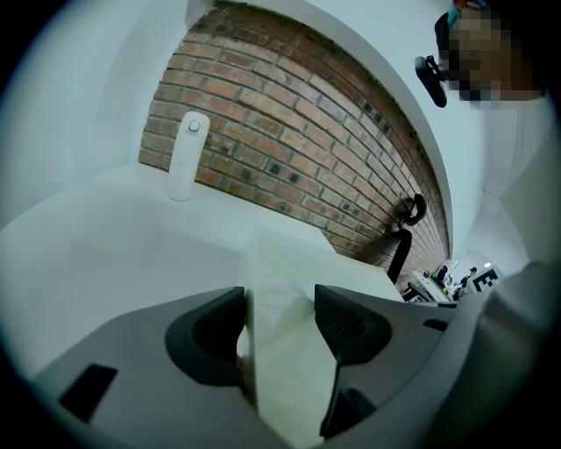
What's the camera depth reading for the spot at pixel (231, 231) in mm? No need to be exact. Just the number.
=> 314
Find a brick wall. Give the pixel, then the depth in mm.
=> (262, 131), 395 mm
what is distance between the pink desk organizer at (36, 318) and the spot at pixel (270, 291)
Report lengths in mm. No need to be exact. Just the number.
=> not in view
